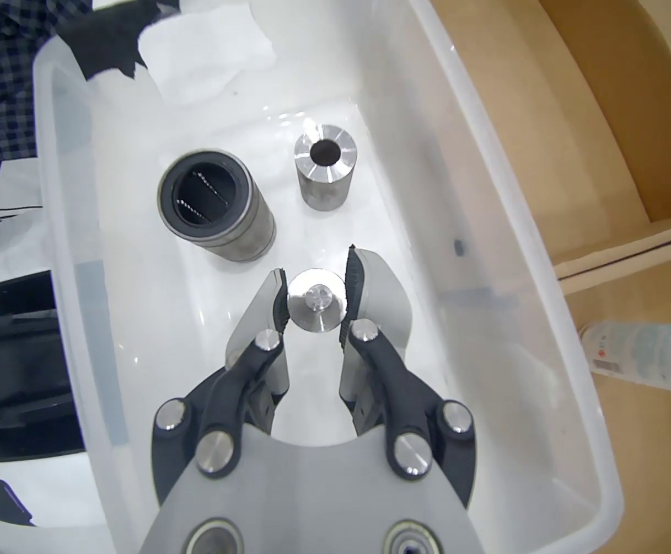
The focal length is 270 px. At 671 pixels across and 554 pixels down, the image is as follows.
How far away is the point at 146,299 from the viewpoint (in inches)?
6.38

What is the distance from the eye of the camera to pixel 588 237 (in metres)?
0.202

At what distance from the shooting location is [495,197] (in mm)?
107

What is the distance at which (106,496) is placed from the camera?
0.291 ft

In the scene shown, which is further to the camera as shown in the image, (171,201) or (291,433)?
(291,433)

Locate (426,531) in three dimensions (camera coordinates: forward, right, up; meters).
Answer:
(0.047, 0.017, -0.047)

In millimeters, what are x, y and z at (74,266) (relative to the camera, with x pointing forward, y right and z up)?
(104, -112, 4)

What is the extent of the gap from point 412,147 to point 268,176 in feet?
0.356

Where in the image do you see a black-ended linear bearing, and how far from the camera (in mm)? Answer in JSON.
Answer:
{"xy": [216, 204], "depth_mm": 163}

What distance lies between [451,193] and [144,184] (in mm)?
209

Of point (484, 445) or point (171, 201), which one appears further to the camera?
point (484, 445)

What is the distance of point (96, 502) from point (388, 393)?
1.937 feet

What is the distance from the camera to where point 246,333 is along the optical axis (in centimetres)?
9.2

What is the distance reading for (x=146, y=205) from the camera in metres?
0.183

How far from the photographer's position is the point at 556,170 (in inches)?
8.11

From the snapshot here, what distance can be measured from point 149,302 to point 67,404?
52.8cm

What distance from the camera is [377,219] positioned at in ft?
0.661

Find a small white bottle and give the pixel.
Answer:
(639, 355)

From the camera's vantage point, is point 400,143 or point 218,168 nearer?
point 218,168

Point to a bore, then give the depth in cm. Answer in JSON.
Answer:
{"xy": [324, 166], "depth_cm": 15.8}
